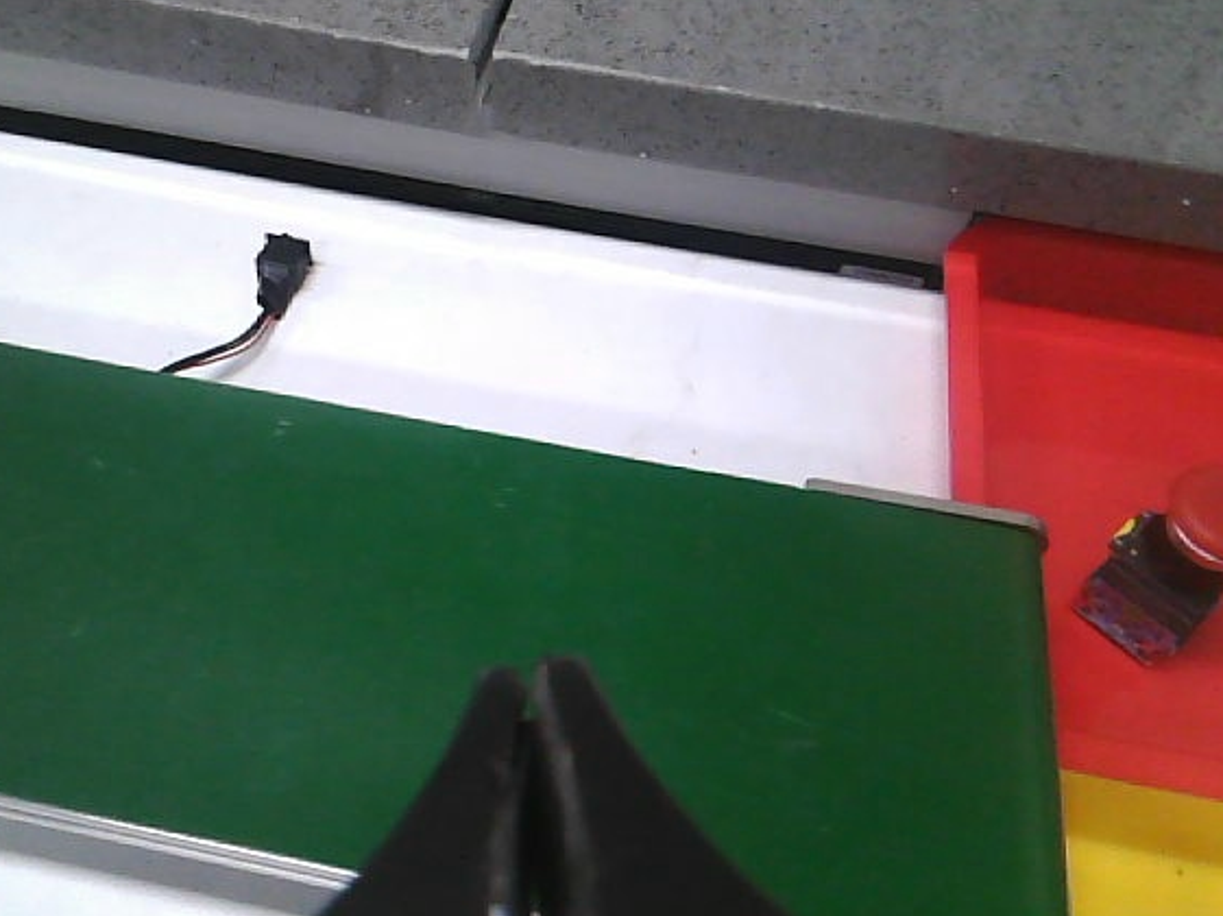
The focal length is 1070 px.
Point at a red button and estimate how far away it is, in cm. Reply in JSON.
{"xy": [1200, 491], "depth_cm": 35.4}
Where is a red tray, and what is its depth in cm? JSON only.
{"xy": [1088, 339], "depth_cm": 49.0}
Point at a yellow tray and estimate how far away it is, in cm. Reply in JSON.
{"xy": [1147, 851], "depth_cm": 35.8}
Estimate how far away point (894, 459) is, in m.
0.450
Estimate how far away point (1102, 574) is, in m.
0.394
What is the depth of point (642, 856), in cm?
7.5
